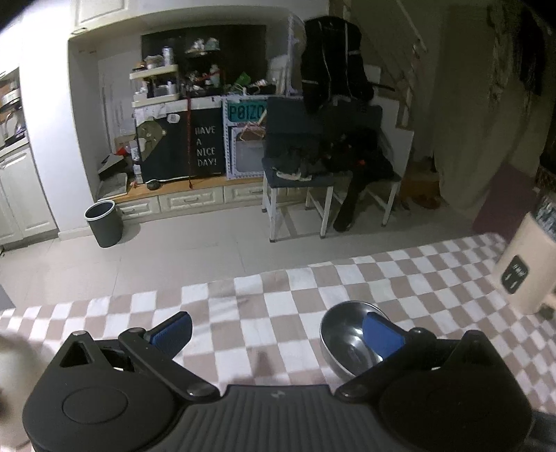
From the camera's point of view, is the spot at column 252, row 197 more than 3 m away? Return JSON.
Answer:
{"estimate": false}
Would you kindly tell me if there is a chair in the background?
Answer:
Yes, there is a chair in the background.
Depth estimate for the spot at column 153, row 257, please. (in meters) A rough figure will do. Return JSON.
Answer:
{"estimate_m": 1.5}
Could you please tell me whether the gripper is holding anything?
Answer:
The gripper doesn't appear to be holding anything, as its fingers are spread apart.
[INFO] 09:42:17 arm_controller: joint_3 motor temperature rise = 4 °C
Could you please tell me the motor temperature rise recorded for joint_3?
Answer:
4 °C
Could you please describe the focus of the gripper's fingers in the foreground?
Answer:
Soft and slightly blurry
